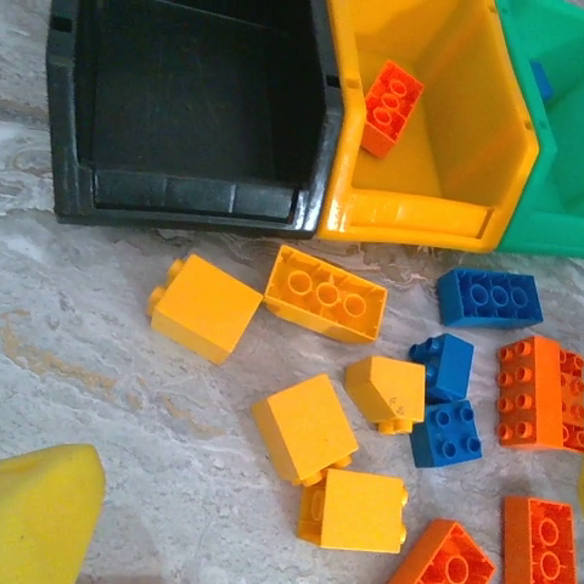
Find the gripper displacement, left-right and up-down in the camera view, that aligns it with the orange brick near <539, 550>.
Right 10.7 cm; down 16.0 cm.
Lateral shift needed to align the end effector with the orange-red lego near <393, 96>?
Right 3.5 cm.
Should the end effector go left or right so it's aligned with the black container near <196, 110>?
Left.
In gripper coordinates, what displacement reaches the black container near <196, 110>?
Left 8.4 cm; up 4.8 cm; forward 22.7 cm.
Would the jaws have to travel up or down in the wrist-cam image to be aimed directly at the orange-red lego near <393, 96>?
Up.
